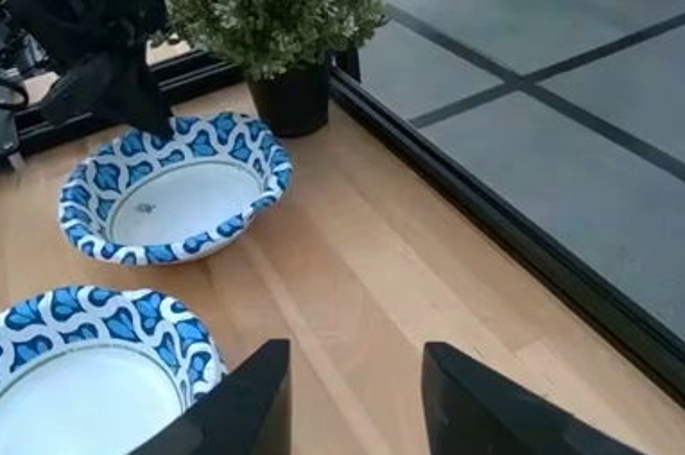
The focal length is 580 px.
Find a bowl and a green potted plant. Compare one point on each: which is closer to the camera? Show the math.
Bowl: at (165, 196), depth: about 51.2 cm
Green potted plant: at (273, 11), depth: about 43.2 cm
Comparison: 43.2 < 51.2
Closer to the camera: green potted plant
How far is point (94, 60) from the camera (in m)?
0.424
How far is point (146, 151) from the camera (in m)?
0.524
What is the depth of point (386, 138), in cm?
52.6
